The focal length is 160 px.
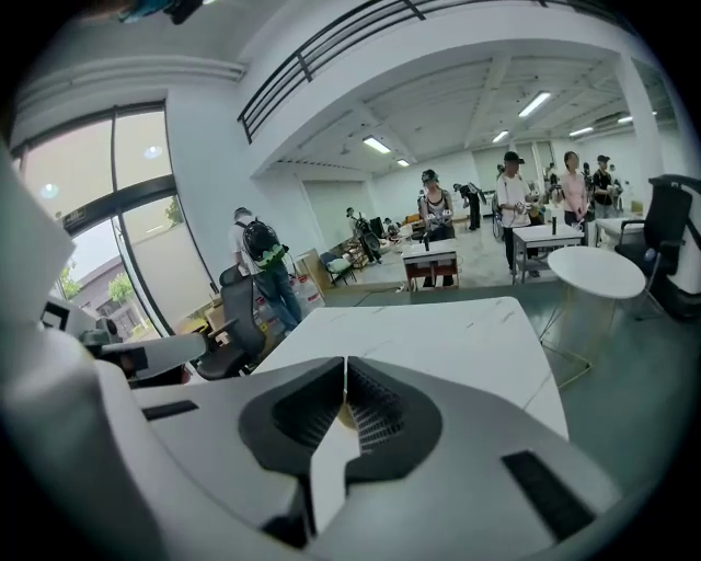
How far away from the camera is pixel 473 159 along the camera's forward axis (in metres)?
3.890

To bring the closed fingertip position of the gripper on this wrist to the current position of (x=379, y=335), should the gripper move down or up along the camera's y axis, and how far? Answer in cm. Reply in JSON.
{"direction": "down", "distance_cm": 10.8}

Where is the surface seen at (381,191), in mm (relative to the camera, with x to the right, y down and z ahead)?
(1181, -3041, 5469)

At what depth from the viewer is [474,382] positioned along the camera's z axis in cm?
21.6

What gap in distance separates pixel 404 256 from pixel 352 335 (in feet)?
5.109

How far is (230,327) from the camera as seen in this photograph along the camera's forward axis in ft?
3.252

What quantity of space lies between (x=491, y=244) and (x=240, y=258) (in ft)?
14.511

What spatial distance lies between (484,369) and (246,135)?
4.064 metres

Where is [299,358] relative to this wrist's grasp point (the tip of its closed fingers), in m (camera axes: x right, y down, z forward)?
(-0.136, 0.188, 0.335)

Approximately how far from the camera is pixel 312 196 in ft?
12.709

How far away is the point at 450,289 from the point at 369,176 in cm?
563.9

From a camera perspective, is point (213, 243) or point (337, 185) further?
point (337, 185)

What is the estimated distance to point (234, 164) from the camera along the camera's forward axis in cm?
217.8

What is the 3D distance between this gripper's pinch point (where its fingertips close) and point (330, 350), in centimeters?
36.8

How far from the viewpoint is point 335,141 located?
2782 mm

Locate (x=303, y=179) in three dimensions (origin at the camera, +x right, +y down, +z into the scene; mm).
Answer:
(-1046, -2272, 3476)

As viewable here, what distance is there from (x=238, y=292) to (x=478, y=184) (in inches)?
268.86

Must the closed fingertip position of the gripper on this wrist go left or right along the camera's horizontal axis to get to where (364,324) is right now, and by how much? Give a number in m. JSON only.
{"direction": "right", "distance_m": 0.054}

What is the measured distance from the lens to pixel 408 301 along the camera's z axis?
1901 millimetres

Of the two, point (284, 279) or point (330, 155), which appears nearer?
point (284, 279)

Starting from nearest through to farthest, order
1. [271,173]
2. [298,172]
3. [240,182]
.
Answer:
[240,182], [271,173], [298,172]

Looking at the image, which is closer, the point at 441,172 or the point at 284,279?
the point at 284,279

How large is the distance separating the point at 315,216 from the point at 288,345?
3.837 metres

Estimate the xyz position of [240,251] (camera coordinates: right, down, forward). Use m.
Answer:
(-1.124, -0.256, 1.528)

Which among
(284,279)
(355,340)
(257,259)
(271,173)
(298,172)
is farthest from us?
(298,172)

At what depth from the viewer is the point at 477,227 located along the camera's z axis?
4111 millimetres

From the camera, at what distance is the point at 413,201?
205.83 inches
